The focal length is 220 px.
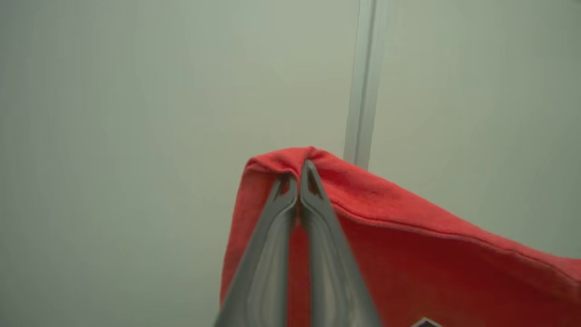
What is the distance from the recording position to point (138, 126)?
1.430ft

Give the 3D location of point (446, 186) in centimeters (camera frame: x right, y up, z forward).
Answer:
(41.2, -8.2, 57.5)

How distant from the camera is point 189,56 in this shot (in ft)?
1.425

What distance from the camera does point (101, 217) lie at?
0.446 metres

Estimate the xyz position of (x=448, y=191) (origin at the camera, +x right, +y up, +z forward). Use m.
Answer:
(0.419, -0.097, 0.578)

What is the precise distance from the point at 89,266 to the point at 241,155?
408mm

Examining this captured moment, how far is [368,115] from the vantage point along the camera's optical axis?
51.1 centimetres

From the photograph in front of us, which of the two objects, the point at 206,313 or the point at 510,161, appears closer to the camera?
the point at 206,313

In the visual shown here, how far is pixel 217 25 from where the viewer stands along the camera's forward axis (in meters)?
0.436

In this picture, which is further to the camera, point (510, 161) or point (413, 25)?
point (510, 161)

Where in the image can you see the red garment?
[408,254]

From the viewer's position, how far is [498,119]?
1.874ft

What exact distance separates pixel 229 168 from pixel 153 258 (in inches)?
10.29

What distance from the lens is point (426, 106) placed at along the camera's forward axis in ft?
1.750

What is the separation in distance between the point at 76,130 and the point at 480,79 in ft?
3.037

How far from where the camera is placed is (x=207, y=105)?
45.2cm

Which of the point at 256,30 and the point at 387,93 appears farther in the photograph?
the point at 387,93

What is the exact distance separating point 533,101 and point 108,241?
1.121 metres
